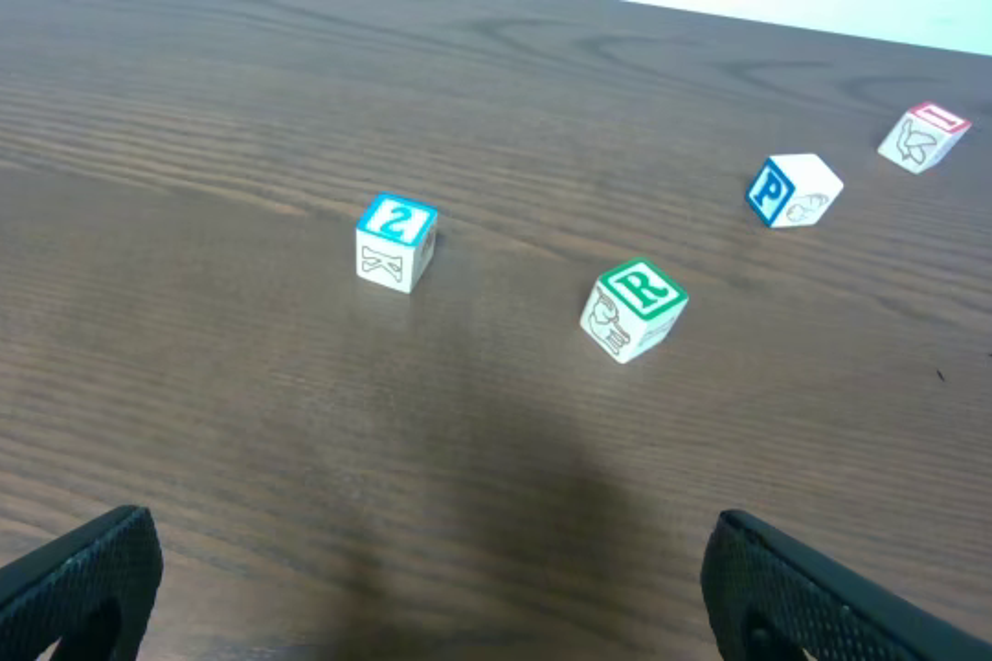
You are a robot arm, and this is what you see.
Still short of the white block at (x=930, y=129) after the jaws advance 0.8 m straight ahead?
No.
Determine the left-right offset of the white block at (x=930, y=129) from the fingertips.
0.315 m to the right.
